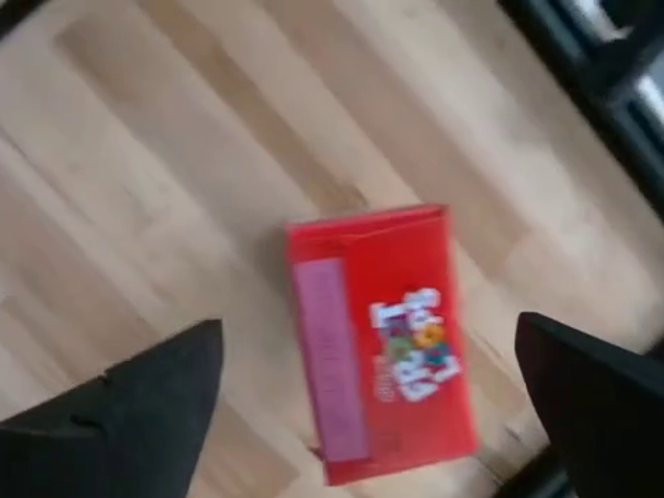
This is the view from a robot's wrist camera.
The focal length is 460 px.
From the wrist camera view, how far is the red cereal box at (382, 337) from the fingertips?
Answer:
11 mm
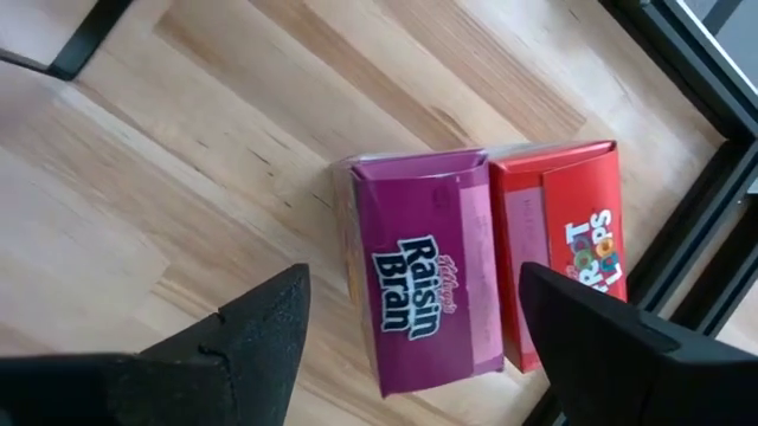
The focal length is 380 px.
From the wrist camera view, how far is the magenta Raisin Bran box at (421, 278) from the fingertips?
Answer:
4 mm
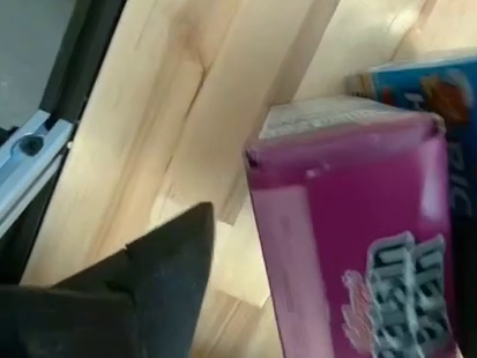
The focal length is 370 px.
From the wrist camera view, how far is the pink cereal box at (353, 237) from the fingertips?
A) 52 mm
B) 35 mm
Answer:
B
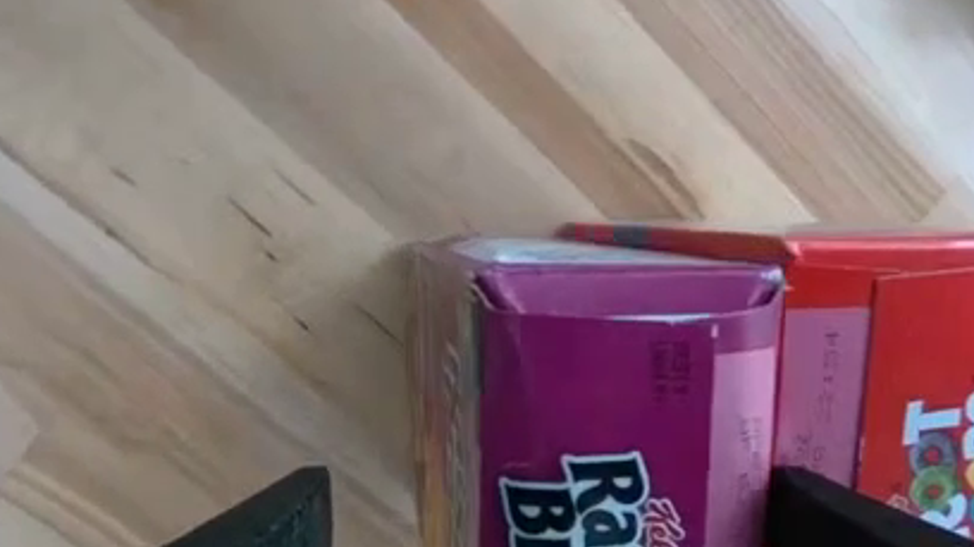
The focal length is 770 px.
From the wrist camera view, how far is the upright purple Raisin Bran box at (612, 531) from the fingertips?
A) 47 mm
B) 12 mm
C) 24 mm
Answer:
B
